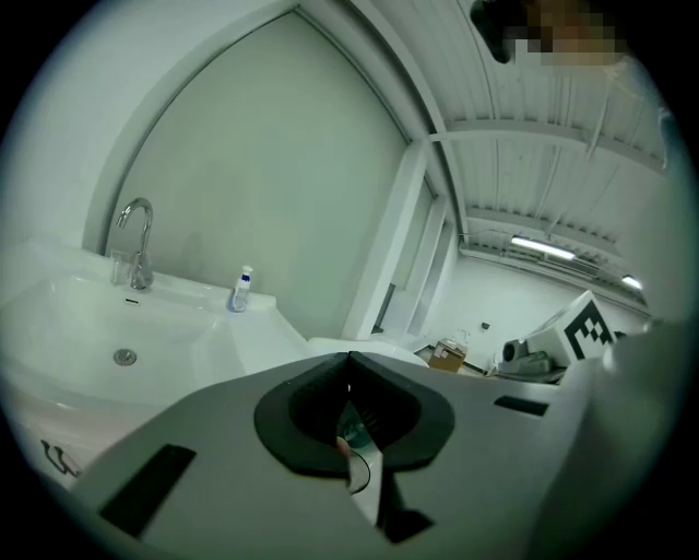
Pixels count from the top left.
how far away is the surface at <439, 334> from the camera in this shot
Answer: 3.21 m.
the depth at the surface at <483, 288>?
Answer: 2.93 m.
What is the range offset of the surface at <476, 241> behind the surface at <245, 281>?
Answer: 2.45 m.
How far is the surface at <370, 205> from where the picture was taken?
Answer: 1.18 m.
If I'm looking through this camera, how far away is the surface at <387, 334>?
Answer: 2.09 m.
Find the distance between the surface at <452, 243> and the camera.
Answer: 2.65 m.
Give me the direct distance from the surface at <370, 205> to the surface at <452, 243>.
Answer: 2.29 m.
